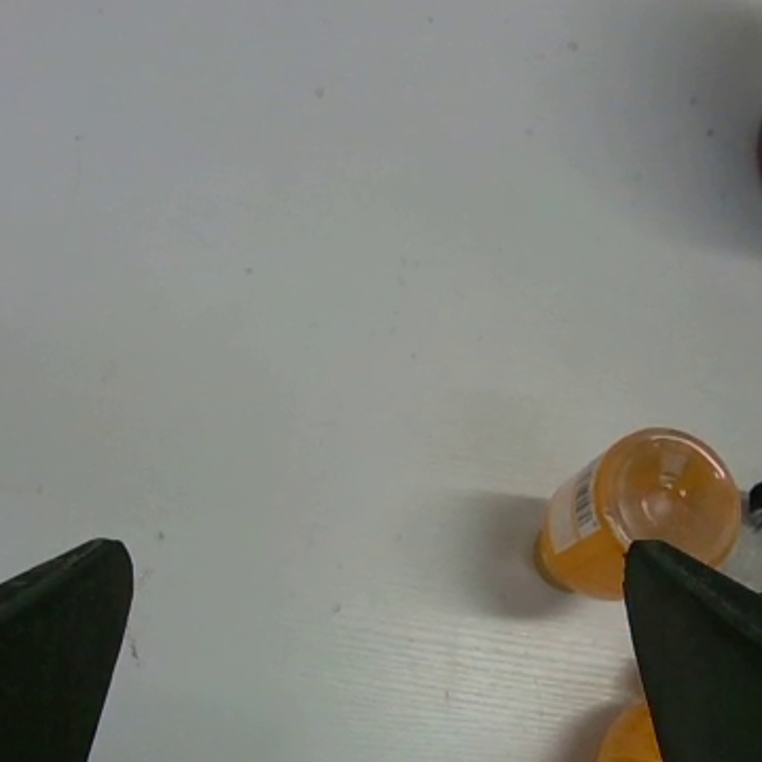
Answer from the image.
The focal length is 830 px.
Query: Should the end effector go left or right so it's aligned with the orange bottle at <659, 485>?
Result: right
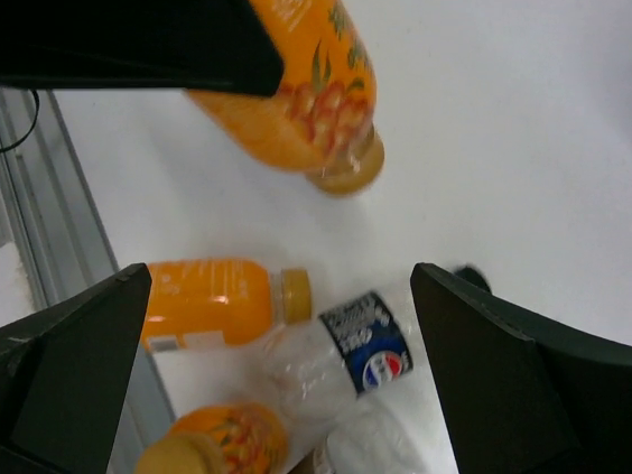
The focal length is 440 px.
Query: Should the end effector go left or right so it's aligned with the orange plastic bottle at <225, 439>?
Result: left
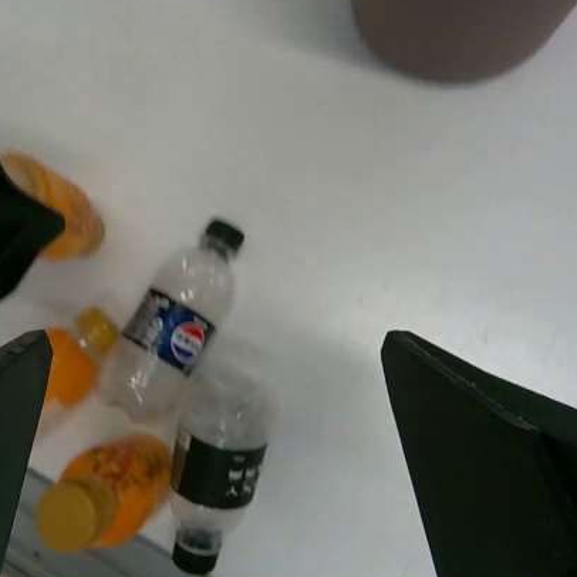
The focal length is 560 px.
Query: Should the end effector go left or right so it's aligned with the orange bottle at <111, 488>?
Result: left
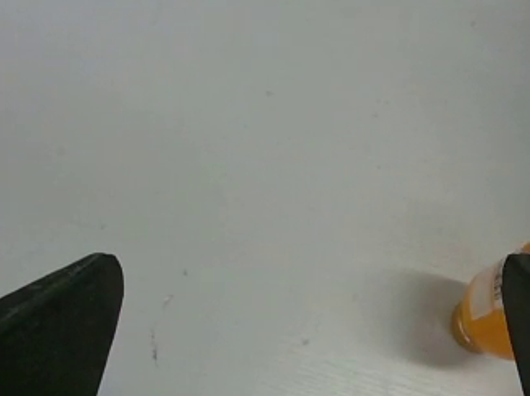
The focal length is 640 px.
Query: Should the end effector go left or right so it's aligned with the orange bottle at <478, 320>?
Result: right
